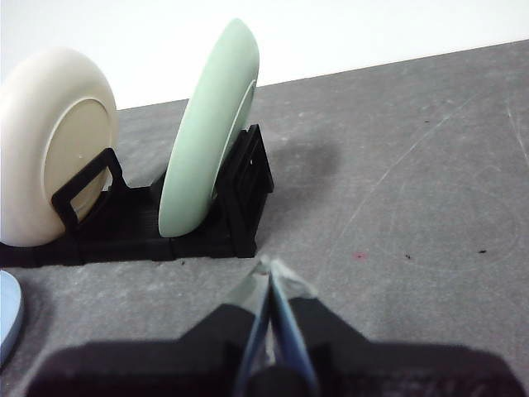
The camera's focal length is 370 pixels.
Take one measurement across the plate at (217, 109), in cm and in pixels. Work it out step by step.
True span ≈ 17.5 cm
Edges: (164, 236), (251, 32)
Apparent span = √((251 − 164)² + (236 − 32)²) = 222 px
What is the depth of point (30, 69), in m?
0.29
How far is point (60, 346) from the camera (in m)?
0.29
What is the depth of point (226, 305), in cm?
9.5
